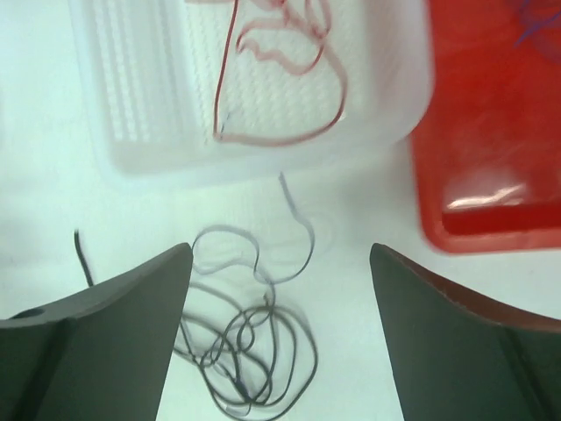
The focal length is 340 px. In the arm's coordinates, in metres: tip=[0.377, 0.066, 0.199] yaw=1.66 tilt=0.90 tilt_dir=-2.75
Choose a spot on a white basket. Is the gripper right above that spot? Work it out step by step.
White basket: at (151, 54)
Where the gripper would land: (348, 227)
Error right in the image ≈ -0.186 m
Error up in the image ≈ 0.169 m
Image right, in the arm's axes = (cos(yaw), sin(yaw)) = (cos(1.66), sin(1.66)) = (-0.089, 0.996)
Image up, in the arm's axes = (-sin(yaw), cos(yaw)) = (-0.996, -0.089)
Move = error right × image right + error up × image up = -0.186 × (-0.089, 0.996) + 0.169 × (-0.996, -0.089) = (-0.152, -0.200) m
Goal = tip + move = (0.377, 0.066) + (-0.152, -0.200) = (0.225, -0.134) m
Distance to move = √((-0.152)² + (-0.200)²) = 0.251 m
Lined up (within 0.02 m)? 0.251 ≥ 0.02, so no
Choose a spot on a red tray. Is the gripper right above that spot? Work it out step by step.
Red tray: at (487, 139)
Where the gripper would land: (348, 227)
Error right in the image ≈ 0.112 m
Error up in the image ≈ 0.074 m
Image right, in the arm's axes = (cos(yaw), sin(yaw)) = (cos(1.66), sin(1.66)) = (-0.089, 0.996)
Image up, in the arm's axes = (-sin(yaw), cos(yaw)) = (-0.996, -0.089)
Move = error right × image right + error up × image up = 0.112 × (-0.089, 0.996) + 0.074 × (-0.996, -0.089) = (-0.084, 0.105) m
Goal = tip + move = (0.377, 0.066) + (-0.084, 0.105) = (0.293, 0.171) m
Distance to move = √((-0.084)² + 0.105²) = 0.134 m
Lined up (within 0.02 m)? 0.134 ≥ 0.02, so no
